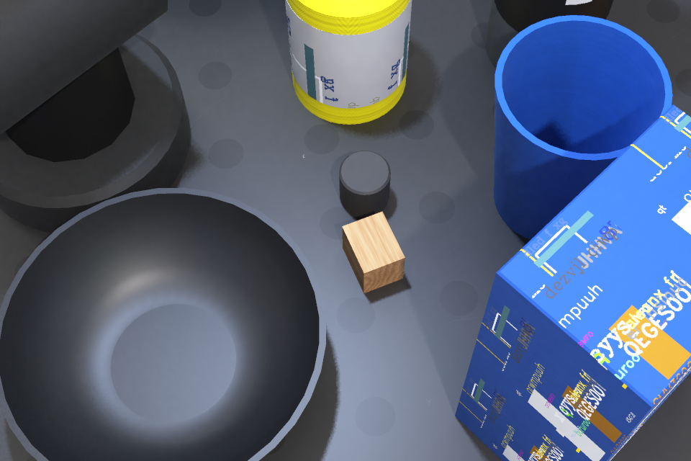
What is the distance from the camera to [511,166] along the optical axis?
0.450 metres

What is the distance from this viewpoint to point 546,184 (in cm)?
44.0

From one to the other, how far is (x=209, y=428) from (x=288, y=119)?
0.171 metres

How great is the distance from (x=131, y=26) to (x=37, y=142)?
0.267 ft

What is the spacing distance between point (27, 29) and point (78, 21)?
0.070 feet

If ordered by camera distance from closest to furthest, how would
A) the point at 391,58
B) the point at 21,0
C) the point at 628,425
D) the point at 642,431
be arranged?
the point at 628,425, the point at 21,0, the point at 642,431, the point at 391,58

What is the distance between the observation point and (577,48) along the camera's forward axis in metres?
0.457

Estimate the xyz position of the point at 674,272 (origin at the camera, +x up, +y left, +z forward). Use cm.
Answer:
(-1.3, -10.5, 32.3)

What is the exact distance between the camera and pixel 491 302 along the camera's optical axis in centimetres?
34.3

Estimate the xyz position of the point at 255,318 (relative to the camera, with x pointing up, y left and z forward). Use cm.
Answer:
(-4.1, 4.2, 47.6)

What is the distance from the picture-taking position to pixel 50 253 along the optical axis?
460 mm

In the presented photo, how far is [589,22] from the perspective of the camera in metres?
0.443

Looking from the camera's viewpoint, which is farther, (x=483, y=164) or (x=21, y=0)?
(x=483, y=164)

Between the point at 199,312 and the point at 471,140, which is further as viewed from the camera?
the point at 471,140

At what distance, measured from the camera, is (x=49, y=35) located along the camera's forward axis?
0.396m

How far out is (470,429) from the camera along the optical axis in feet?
1.496

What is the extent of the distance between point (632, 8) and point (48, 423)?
14.93 inches
